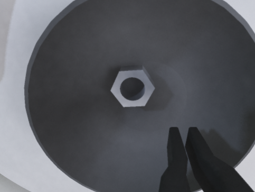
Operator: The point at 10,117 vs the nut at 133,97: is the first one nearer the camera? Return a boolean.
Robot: false
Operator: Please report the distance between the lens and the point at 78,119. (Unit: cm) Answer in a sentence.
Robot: The camera is separated from the point at 78,119 by 11.6 cm.
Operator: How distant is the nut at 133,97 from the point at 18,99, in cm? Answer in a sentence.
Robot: The vector from the point at 18,99 to the nut at 133,97 has a length of 12.2 cm.
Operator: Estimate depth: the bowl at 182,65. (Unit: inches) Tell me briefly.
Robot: The bowl at 182,65 sits 4.1 in from the camera.
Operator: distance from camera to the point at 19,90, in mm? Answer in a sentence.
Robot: Relative to the camera, the point at 19,90 sits at a depth of 131 mm.
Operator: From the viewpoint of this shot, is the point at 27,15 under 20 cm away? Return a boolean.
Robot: true
